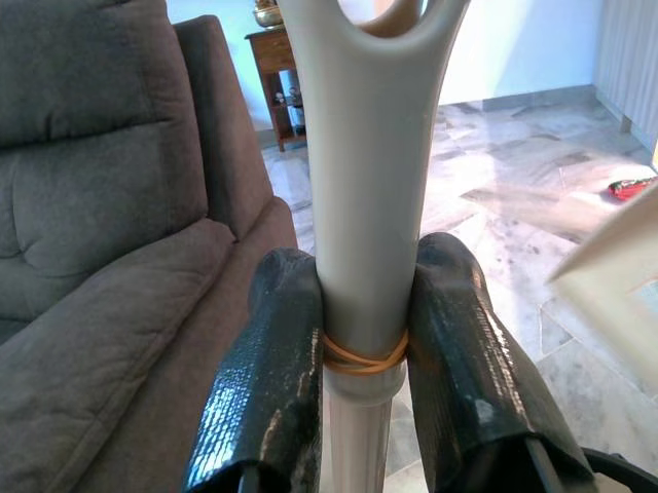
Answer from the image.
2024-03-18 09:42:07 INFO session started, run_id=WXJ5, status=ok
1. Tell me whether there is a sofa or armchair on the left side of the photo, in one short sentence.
Yes, there is a brownish-grey upholstered seat on the left.
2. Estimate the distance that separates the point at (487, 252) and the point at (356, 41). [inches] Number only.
54.1
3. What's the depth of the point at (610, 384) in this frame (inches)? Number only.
34.6
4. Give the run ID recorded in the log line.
The run ID is WXJ5
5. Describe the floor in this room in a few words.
Pale marble-look tiles
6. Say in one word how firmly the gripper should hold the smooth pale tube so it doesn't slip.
Firmly
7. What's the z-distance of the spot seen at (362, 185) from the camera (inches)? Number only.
2.7
